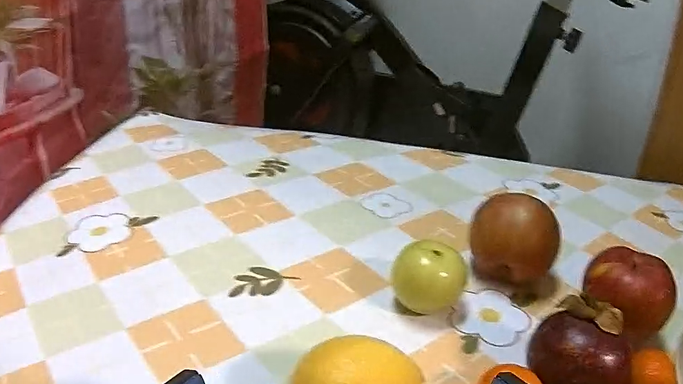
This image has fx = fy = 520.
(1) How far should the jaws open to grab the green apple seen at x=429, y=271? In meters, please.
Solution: 0.044 m
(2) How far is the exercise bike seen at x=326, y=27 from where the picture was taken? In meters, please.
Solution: 1.125 m
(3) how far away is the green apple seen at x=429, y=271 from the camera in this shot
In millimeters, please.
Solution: 299 mm
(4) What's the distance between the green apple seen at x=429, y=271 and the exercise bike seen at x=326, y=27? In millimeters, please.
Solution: 992 mm
